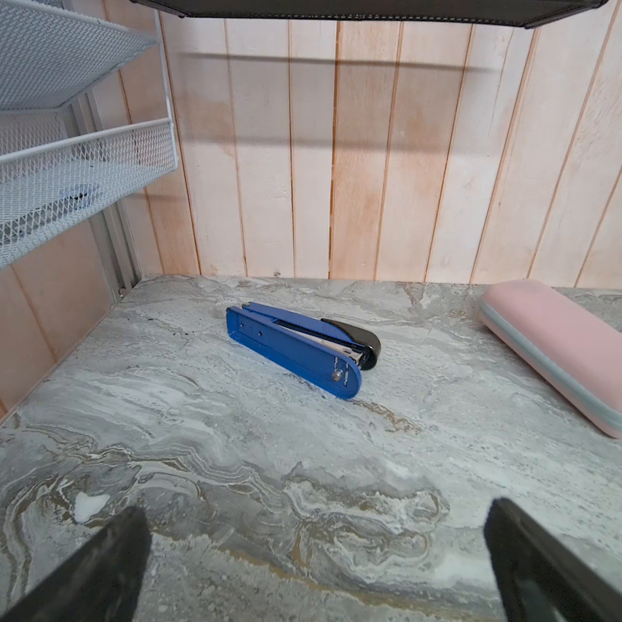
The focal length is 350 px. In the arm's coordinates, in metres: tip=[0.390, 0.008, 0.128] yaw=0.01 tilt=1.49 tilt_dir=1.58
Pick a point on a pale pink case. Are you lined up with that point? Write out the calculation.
Pale pink case: at (588, 355)
Spot straight below the gripper: below the picture
Error right in the picture ~ 0.211 m
Error up in the picture ~ 0.163 m
Picture right, in the arm's axes = (cos(yaw), sin(yaw)) = (cos(0.01), sin(0.01)) = (1.000, 0.010)
Picture up, in the arm's axes = (-sin(yaw), cos(yaw)) = (-0.010, 1.000)
Move = error right * picture right + error up * picture up = 0.211 * (1.000, 0.010) + 0.163 * (-0.010, 1.000) = (0.209, 0.165) m
Goal = tip + move = (0.390, 0.008) + (0.209, 0.165) = (0.599, 0.173) m
Distance to move = sqrt(0.209**2 + 0.165**2) = 0.266 m
Lined up (within 0.02 m)? 0.266 >= 0.02, so no
